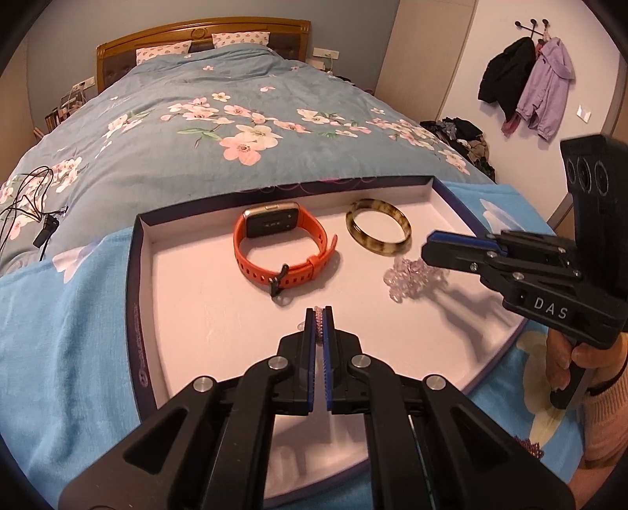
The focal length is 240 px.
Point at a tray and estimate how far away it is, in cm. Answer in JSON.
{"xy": [197, 317], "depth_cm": 13.2}
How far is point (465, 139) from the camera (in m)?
1.256
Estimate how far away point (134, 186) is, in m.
0.271
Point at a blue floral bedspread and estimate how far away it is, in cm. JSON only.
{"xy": [236, 117], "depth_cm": 45.7}
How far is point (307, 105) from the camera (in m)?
0.728
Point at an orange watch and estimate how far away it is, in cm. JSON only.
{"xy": [265, 220], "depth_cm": 17.0}
